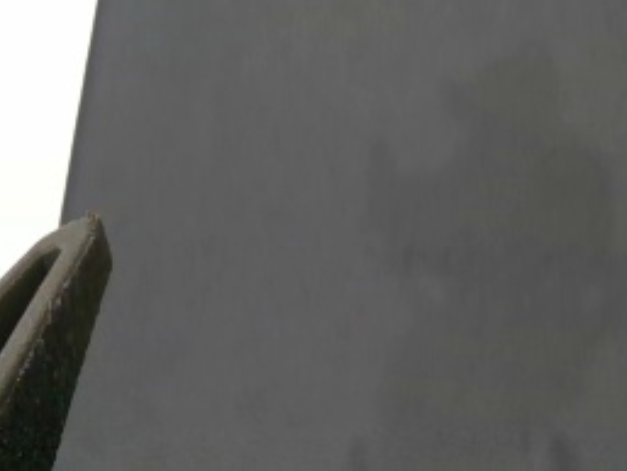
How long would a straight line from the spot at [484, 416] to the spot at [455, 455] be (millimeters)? Roughly 25mm.
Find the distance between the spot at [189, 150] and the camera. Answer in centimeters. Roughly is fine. Roughly 49cm.
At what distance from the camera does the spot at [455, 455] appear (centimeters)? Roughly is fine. Roughly 40cm.
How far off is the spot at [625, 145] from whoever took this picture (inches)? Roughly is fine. Roughly 17in.
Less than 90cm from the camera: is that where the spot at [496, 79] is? Yep.
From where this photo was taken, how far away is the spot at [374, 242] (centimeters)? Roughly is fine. Roughly 44cm.
